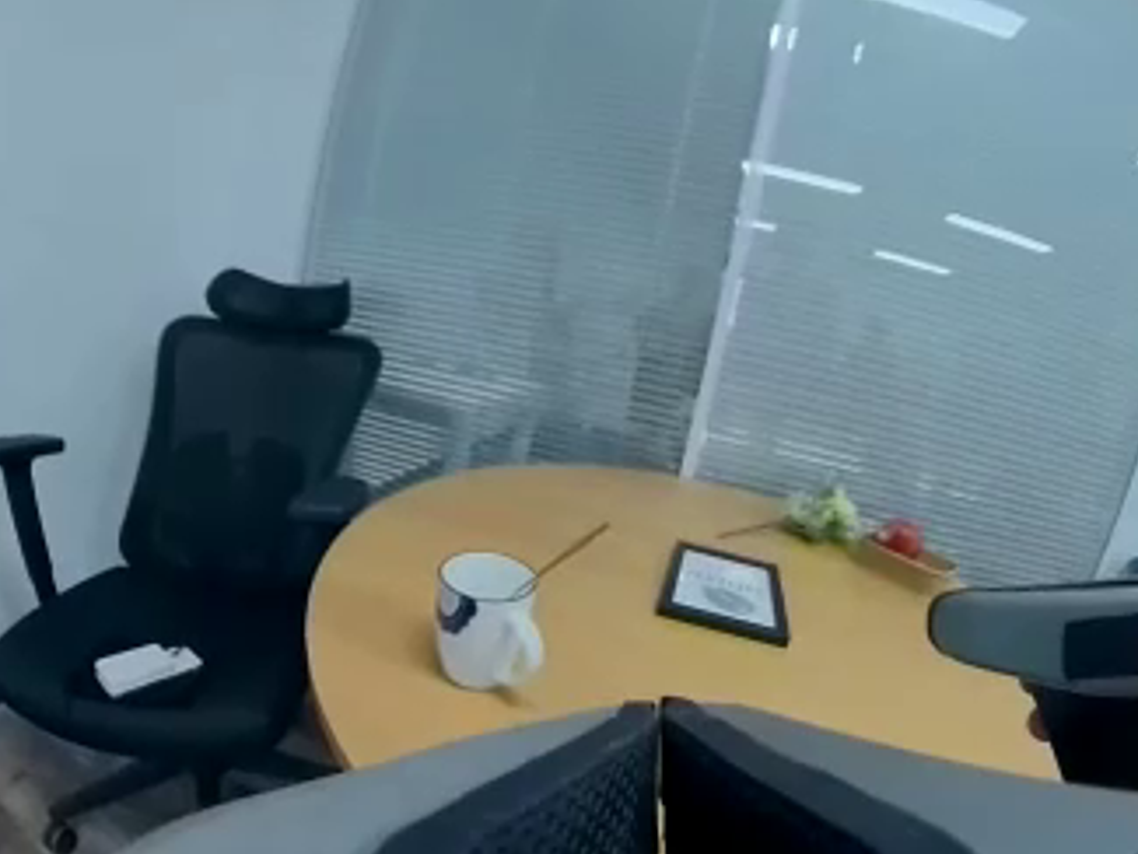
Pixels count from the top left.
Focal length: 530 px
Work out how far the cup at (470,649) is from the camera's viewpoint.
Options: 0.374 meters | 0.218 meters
0.374 meters
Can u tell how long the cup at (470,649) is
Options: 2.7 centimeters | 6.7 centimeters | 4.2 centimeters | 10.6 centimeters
10.6 centimeters
